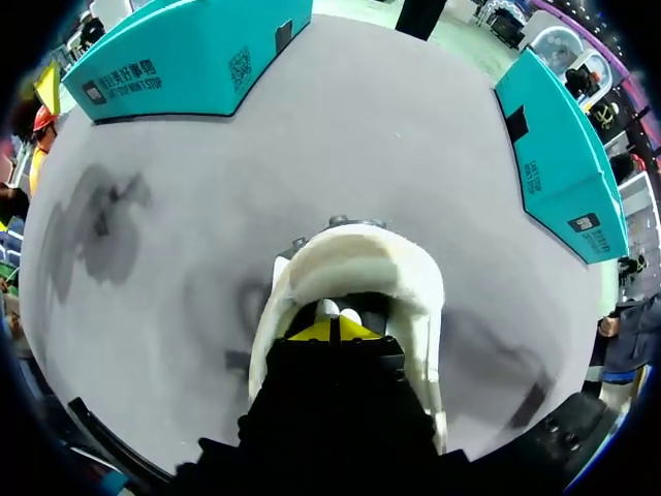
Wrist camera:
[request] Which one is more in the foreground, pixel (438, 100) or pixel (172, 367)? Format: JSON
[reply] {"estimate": "pixel (172, 367)"}
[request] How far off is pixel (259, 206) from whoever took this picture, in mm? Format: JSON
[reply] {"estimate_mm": 173}
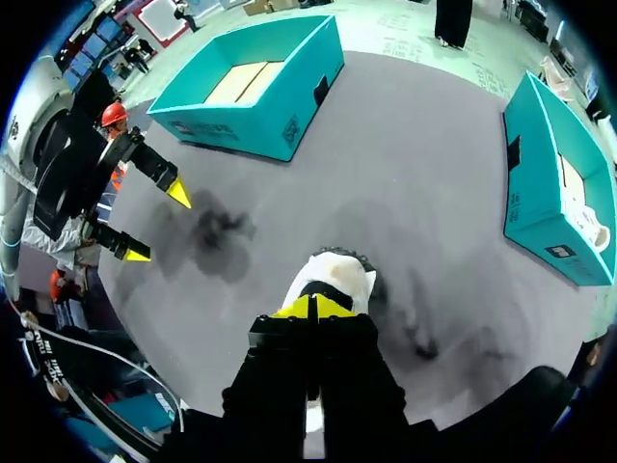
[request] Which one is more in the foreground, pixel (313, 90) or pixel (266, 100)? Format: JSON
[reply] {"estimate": "pixel (266, 100)"}
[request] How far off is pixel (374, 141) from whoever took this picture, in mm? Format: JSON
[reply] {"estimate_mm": 310}
